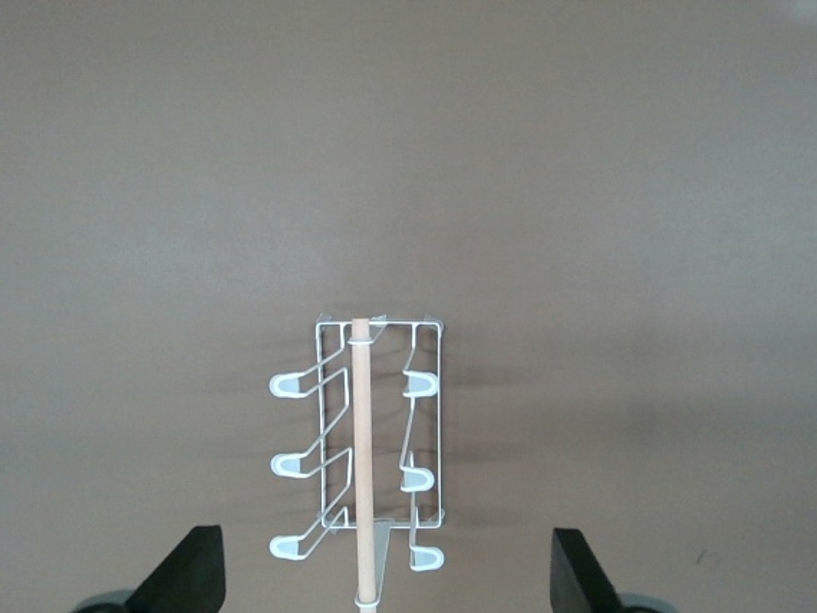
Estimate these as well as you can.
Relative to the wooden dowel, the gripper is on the right.
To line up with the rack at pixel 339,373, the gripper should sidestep left.
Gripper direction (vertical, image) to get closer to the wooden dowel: up.
